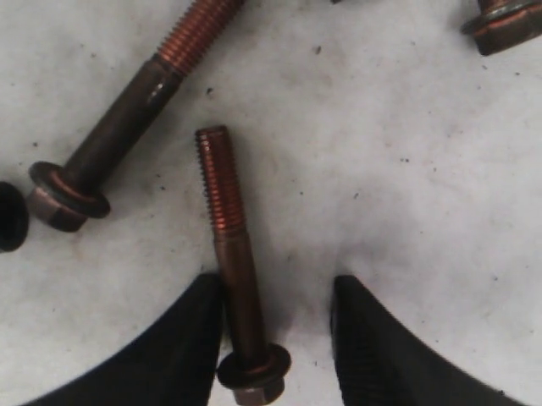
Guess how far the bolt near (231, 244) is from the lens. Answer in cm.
~10.9 cm
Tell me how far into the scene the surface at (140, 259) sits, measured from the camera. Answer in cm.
~11.8 cm
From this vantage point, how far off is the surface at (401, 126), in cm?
~11.3 cm
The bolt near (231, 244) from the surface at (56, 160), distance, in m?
~0.051 m
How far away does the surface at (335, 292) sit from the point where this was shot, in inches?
~4.3 in
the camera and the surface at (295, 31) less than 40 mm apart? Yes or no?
No
